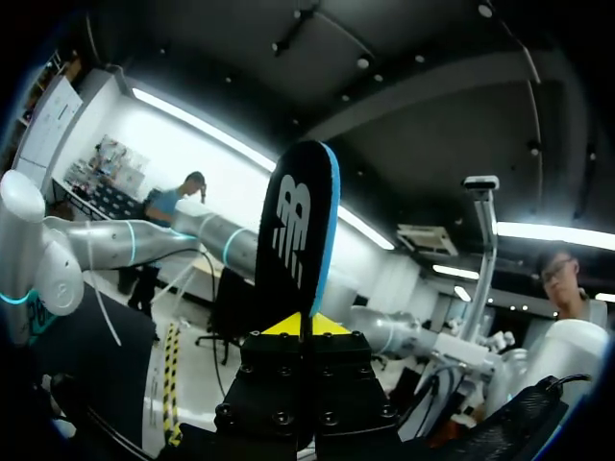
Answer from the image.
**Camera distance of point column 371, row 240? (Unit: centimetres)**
About 447.4 cm.

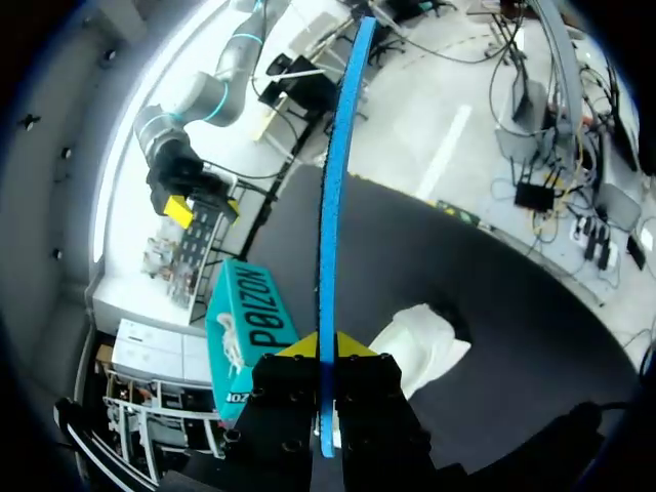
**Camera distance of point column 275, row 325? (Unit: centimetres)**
About 48.0 cm.

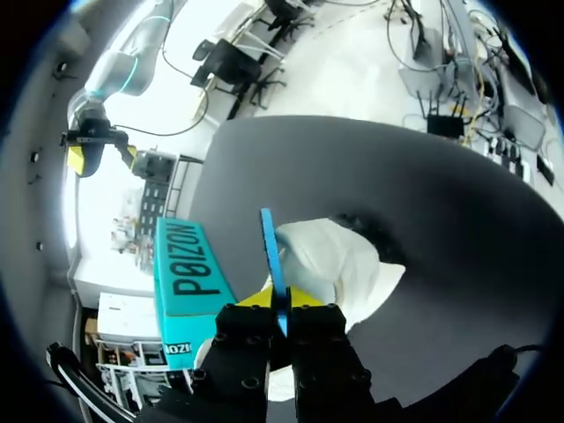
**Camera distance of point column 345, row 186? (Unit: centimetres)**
About 21.3 cm.

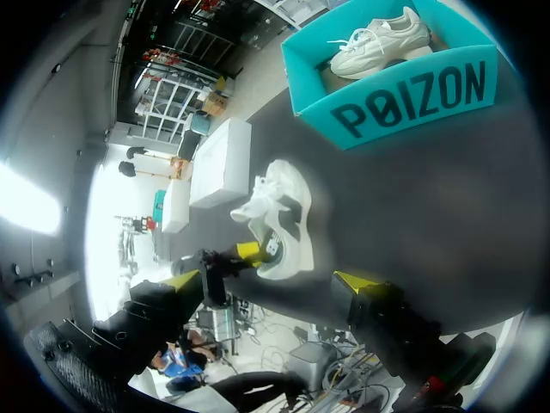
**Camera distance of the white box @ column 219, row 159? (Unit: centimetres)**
About 61.1 cm.

